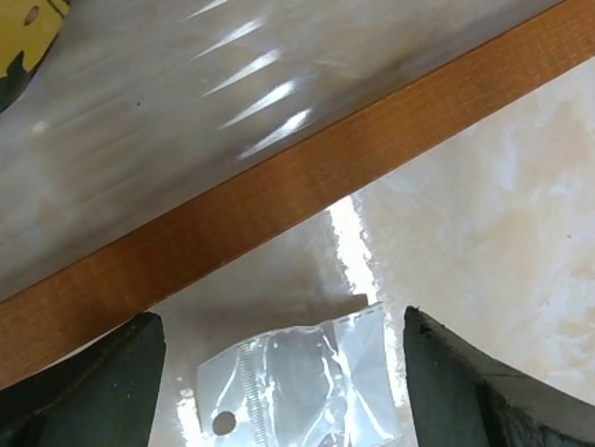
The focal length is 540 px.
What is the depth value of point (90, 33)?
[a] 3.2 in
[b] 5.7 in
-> [b] 5.7 in
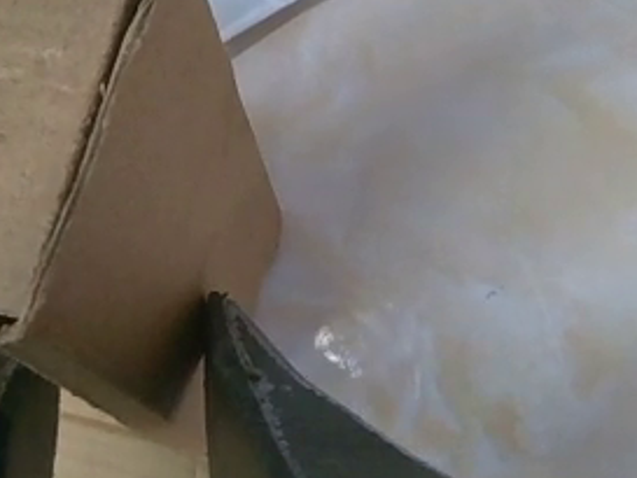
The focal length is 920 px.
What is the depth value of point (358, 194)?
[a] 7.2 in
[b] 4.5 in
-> [a] 7.2 in
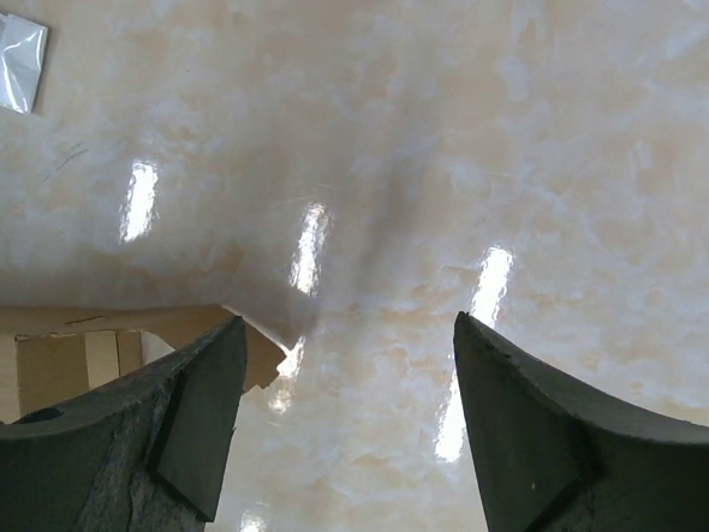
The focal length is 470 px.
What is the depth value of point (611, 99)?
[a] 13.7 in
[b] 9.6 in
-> [b] 9.6 in
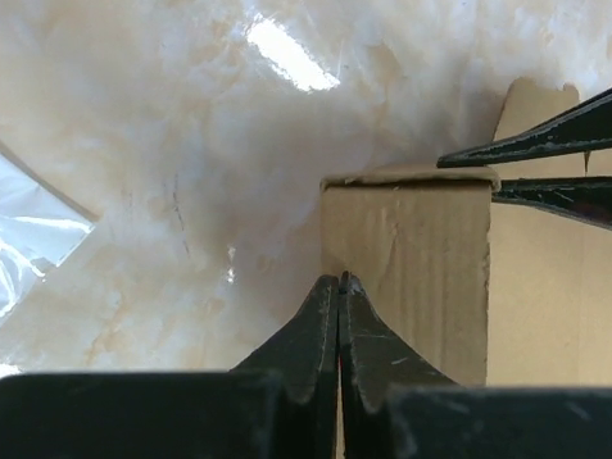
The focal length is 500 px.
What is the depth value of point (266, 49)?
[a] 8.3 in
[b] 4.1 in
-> [a] 8.3 in
